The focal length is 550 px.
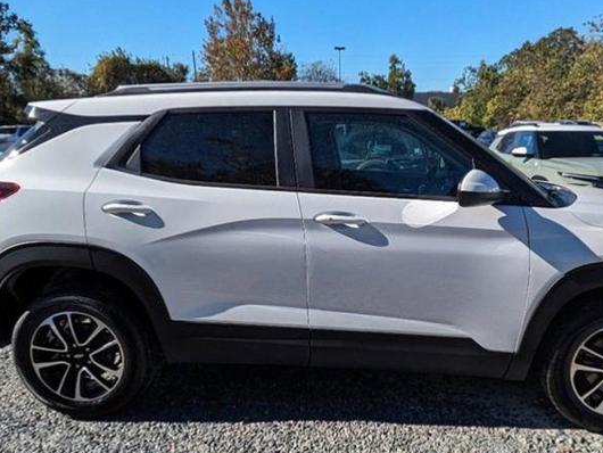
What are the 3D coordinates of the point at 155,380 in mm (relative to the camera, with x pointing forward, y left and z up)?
(3651, 938, -1009)

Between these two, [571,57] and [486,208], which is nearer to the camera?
[486,208]

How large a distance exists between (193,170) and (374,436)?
1764mm

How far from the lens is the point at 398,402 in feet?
10.8

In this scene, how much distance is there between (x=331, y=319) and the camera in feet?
9.77

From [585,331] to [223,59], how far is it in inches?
1222

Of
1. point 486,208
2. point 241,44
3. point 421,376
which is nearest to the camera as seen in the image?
point 486,208

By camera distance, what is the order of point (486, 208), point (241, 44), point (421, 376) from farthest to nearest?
1. point (241, 44)
2. point (421, 376)
3. point (486, 208)

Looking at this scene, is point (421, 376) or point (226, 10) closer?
point (421, 376)

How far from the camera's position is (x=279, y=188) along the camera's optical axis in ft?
9.84

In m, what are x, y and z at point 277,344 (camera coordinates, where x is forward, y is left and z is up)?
(3.06, 0.13, -0.66)

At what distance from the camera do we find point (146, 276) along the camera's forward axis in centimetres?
309

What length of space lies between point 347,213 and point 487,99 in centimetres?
5038

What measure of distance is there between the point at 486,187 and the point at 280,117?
118 cm

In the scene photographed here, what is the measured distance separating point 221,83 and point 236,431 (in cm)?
207

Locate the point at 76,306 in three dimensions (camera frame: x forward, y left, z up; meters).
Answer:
(3.18, 1.23, -0.45)

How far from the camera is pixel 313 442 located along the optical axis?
9.56ft

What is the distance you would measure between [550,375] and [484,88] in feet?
174

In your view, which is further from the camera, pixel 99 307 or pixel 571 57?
pixel 571 57

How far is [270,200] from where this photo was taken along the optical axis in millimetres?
2965

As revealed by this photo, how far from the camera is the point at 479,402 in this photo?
10.6ft

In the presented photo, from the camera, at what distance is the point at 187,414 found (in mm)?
3263

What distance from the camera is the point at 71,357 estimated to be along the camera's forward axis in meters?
3.23
